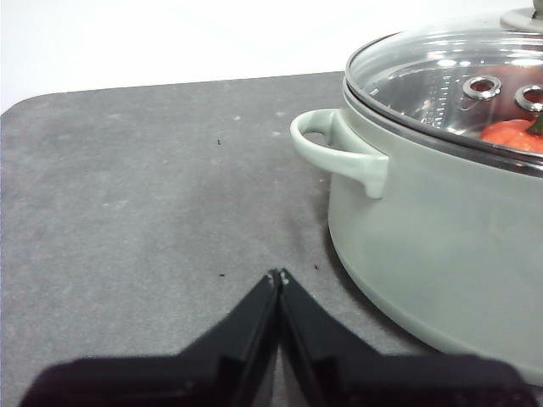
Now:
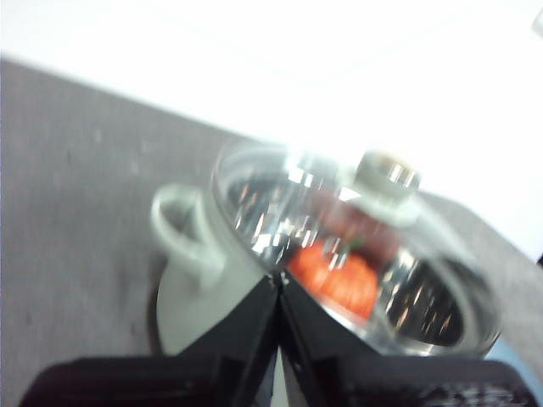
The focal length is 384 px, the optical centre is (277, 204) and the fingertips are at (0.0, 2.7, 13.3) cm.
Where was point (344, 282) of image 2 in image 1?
out of view
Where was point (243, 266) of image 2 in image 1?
[414, 154]
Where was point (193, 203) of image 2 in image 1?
[333, 117]
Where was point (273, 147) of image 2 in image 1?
[401, 33]
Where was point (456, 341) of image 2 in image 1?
out of view
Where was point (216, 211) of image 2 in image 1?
[361, 109]
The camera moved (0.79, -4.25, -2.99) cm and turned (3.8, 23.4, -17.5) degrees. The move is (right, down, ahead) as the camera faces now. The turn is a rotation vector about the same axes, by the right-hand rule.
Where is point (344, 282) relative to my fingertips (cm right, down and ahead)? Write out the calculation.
In image 1: out of view, so can't triangulate
Depth ≈ 31.5 cm
Right of the camera = (x − centre x) × depth / focal length = (344 − 277) × 31.5 / 384 = 5.5 cm
Down from the camera = (y − centre y) × depth / focal length = (282 − 204) × 31.5 / 384 = 6.4 cm
Offset = (right, down, depth) − fingertips = (5.5, 6.4, 31.5) − (0.0, 2.7, 13.3) = (5.5, 3.7, 18.2) cm
If I closed now, would that point be between the fingertips? no
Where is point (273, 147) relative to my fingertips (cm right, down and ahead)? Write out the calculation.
In image 1: (401, 33)
Lens distortion: small
Corrected for the turn = (401, 33) rotated by (-3.8, -23.4, 17.5) degrees = (279, 91)
Disparity in y = 91 − 147 = -56 px
Pixels from centre = 91 − 204 = -113 px
Depth = (focal length × move down − pixels from centre × move ahead) / disparity = (384 × (-4.25) − (-113) × (-2.99)) / (-56) = (-1632 − 337.87) / (-56) = -1969.87 / (-56) = 35.2 cm
Right of the camera = (x − centre x) × depth / focal length = (273 − 277) × 35.2 / 384 = -0.4 cm
Down from the camera = (y − centre y) × depth / focal length = (147 − 204) × 35.2 / 384 = -5.2 cm
Offset = (right, down, depth) − fingertips = (-0.4, -5.2, 35.2) − (0.0, 2.7, 13.3) = (-0.4, -7.9, 21.9) cm
If I closed now, would that point be between the fingertips? no
